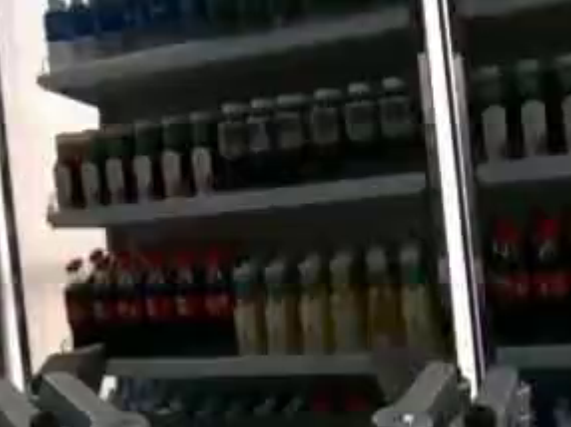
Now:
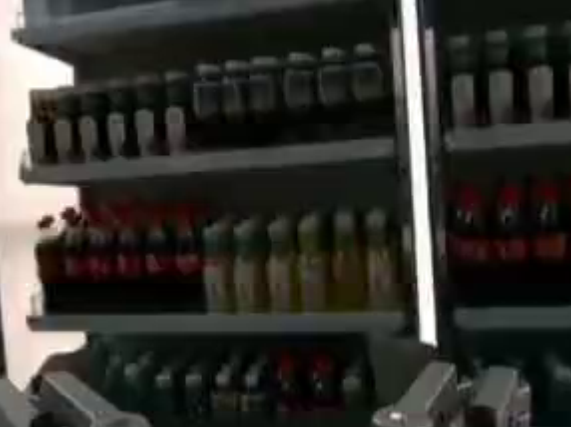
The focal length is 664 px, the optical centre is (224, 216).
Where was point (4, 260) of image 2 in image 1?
[34, 306]
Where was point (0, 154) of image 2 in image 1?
[28, 199]
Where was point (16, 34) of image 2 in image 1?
[42, 80]
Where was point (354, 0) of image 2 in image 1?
[380, 35]
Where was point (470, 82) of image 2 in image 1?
[501, 113]
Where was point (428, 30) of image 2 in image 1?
[455, 63]
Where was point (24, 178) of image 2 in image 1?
[52, 222]
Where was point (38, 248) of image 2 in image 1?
[68, 292]
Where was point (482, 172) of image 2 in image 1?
[518, 205]
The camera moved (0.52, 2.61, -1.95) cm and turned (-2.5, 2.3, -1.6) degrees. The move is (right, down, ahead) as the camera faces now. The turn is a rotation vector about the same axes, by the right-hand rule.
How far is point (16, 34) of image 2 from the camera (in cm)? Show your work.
Match in image 1: (42, 80)
Lens distortion: small
Without the rotation = (42, 80) rotated by (2.5, -2.3, 1.6) degrees = (15, 42)
Disparity in y = 42 − 34 = 8 px, too small to triangulate
Estimated depth ≈ 166.9 cm
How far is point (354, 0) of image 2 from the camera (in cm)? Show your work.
Match in image 1: (380, 35)
Lens distortion: small
Without the rotation = (380, 35) rotated by (2.5, -2.3, 1.6) degrees = (359, 9)
Disparity in y = 9 − 0 = 9 px, too small to triangulate
Estimated depth ≈ 143.5 cm
